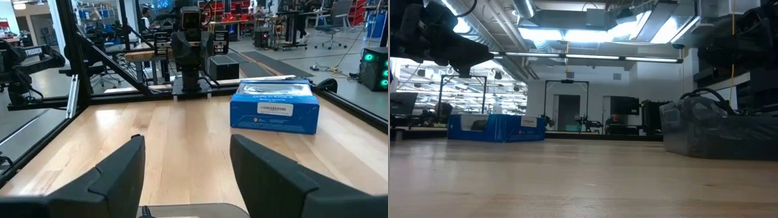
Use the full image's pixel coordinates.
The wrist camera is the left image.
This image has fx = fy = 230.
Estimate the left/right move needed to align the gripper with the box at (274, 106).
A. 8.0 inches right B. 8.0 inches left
A
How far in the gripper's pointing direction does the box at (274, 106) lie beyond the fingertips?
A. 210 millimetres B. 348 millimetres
B
